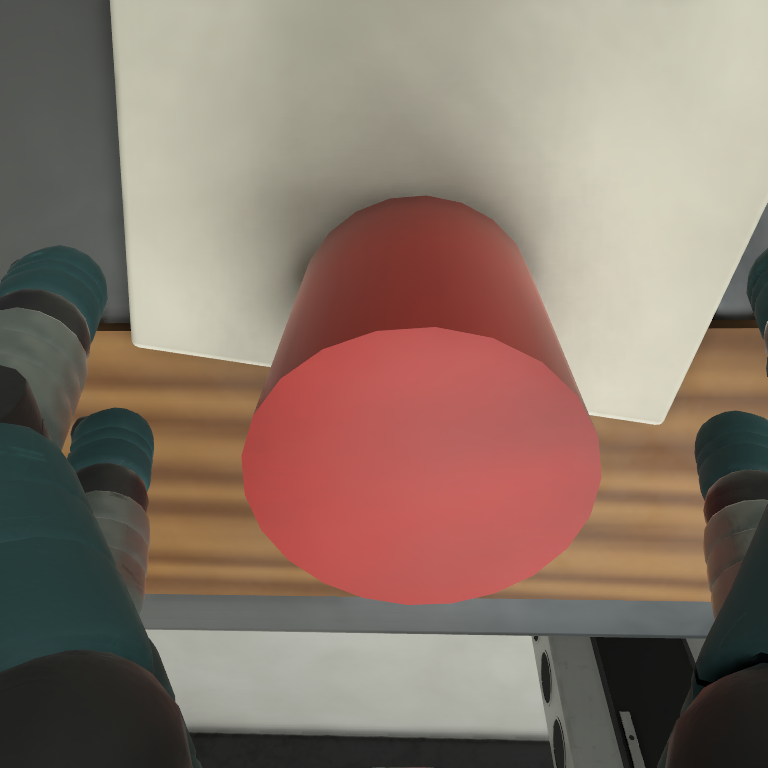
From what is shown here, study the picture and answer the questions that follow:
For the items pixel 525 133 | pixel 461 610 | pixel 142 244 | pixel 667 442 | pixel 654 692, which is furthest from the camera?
pixel 654 692

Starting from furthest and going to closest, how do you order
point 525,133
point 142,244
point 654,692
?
point 654,692
point 142,244
point 525,133

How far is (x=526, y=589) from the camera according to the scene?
0.308 metres

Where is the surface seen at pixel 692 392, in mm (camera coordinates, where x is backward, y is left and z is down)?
(-241, -116, 3)

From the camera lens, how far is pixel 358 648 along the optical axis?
5.289 feet

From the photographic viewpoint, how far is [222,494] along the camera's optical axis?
0.280 m

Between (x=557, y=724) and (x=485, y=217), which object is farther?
(x=557, y=724)

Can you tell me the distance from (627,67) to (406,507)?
0.136 m

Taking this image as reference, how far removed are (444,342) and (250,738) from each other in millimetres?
2026

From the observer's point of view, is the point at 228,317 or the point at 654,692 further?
the point at 654,692

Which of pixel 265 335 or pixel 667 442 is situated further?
pixel 667 442

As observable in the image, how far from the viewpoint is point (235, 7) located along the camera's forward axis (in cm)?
17.4

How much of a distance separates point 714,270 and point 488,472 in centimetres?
12.2

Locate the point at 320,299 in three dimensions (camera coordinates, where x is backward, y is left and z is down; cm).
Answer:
(-15.4, 1.5, -2.0)

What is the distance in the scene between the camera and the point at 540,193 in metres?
0.197

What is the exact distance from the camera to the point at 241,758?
5.853 feet

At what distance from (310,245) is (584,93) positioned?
9.3cm

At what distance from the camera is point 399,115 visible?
187mm

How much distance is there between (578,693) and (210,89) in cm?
73.1

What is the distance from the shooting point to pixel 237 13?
0.175m

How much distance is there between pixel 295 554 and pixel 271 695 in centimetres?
180.7

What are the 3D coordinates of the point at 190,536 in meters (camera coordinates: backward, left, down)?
(-0.295, 0.089, 0.070)

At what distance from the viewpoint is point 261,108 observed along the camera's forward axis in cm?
18.7
